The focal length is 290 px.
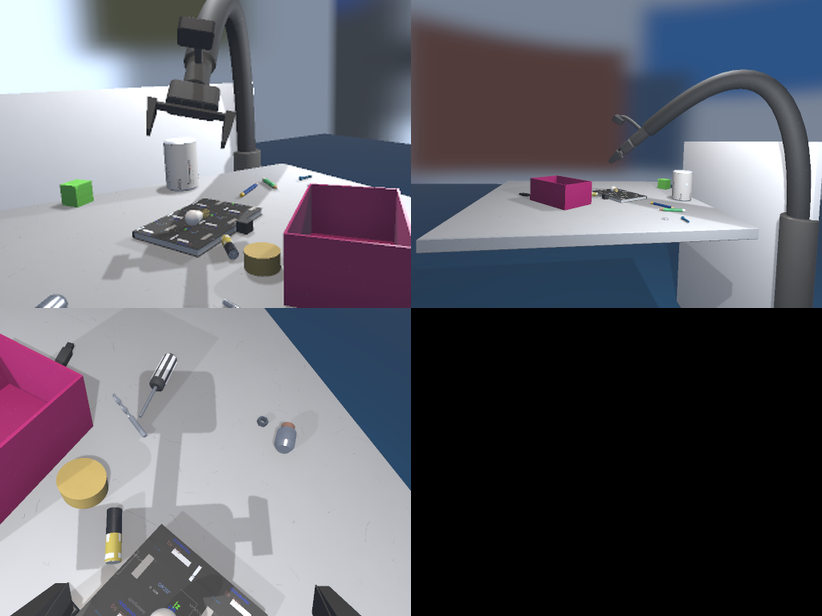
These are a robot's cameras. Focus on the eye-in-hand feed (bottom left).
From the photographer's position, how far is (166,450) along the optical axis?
33.8 cm

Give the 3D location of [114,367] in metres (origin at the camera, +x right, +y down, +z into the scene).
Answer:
(-0.122, -0.126, 0.390)

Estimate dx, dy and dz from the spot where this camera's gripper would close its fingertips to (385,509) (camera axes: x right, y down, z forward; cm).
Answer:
(22.7, -0.1, 23.0)

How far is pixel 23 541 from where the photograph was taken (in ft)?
0.853

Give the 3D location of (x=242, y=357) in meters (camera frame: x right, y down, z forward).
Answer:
(0.057, -0.163, 0.455)

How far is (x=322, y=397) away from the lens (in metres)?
0.443

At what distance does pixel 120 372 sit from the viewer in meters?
0.388

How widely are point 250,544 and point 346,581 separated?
0.106m

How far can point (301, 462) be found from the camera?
14.55 inches

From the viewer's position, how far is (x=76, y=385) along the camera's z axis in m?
0.269

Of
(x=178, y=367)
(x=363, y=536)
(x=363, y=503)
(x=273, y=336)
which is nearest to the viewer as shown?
(x=363, y=536)

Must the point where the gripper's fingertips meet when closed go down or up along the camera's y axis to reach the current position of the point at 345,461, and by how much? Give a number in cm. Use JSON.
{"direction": "up", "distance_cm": 6.0}

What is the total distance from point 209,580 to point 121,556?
0.270 feet

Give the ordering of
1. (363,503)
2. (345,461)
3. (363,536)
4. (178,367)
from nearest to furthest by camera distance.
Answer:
(363,536) < (363,503) < (345,461) < (178,367)

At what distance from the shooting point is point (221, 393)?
1.329ft

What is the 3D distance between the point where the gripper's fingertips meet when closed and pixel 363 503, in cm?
30.4

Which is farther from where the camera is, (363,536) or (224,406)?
(224,406)

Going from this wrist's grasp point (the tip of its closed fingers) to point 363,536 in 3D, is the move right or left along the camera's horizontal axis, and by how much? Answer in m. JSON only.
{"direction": "right", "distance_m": 0.186}

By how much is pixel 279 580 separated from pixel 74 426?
0.848 feet

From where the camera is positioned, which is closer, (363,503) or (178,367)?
(363,503)

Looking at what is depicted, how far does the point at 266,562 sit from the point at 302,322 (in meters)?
1.980

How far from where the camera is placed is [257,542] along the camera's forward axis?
303 millimetres

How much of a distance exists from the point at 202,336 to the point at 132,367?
0.442 feet

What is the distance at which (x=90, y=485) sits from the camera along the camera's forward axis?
0.275 meters

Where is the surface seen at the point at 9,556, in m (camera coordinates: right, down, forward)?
(-0.169, 0.082, 0.252)

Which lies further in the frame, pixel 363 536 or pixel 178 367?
pixel 178 367
